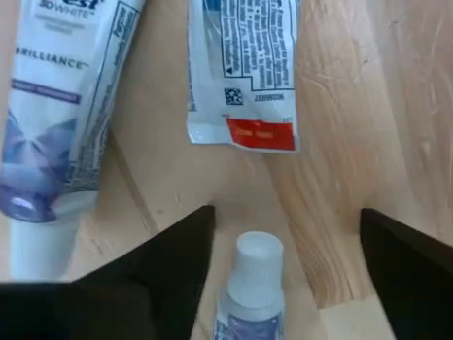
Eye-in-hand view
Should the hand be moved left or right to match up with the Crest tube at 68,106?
left
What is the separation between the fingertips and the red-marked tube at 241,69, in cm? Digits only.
5.4
